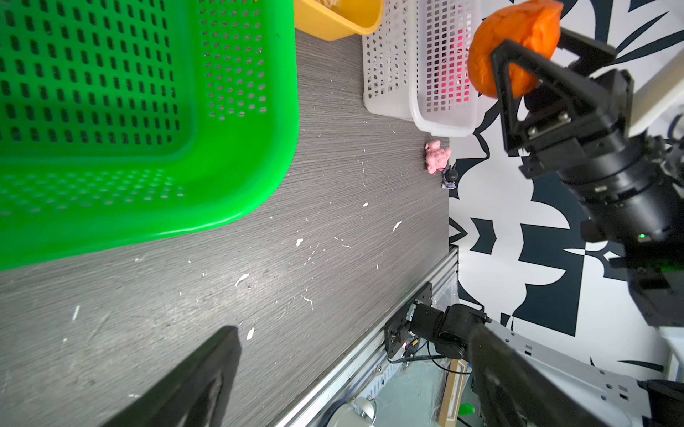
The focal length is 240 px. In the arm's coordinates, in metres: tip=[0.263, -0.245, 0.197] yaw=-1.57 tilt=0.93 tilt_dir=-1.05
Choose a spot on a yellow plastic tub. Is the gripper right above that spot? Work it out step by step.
Yellow plastic tub: at (317, 25)
Going straight down, the gripper lands at: (197, 258)
Offset right in the image ≈ 0.108 m
Offset up in the image ≈ 0.220 m
Image right, in the arm's axes = (cos(yaw), sin(yaw)) = (cos(-1.57), sin(-1.57)) = (0.001, -1.000)
Image up, in the arm's axes = (-sin(yaw), cos(yaw)) = (1.000, 0.001)
Move = offset right × image right + offset up × image up = 0.108 × (0.001, -1.000) + 0.220 × (1.000, 0.001) = (0.220, -0.108) m
New position = tip + move = (0.263, -0.245) + (0.220, -0.108) = (0.483, -0.353) m
Distance to move = √(0.220² + (-0.108)²) = 0.245 m
Lined up (within 0.02 m)? 0.245 ≥ 0.02, so no
